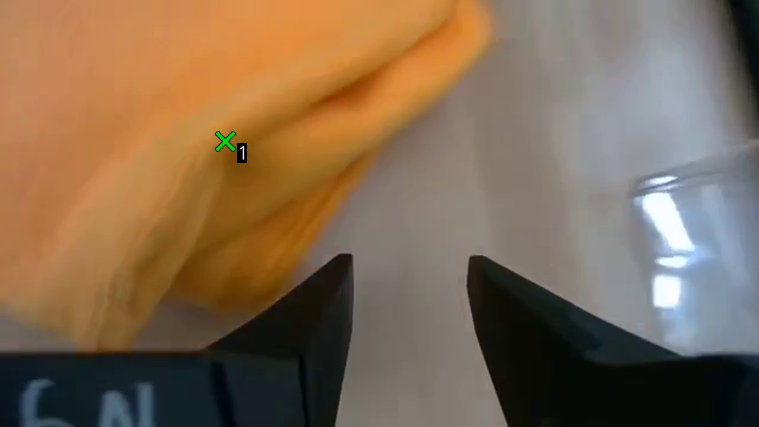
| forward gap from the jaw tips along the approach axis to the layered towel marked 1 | 13 millimeters |
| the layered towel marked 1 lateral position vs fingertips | 53 millimeters left |
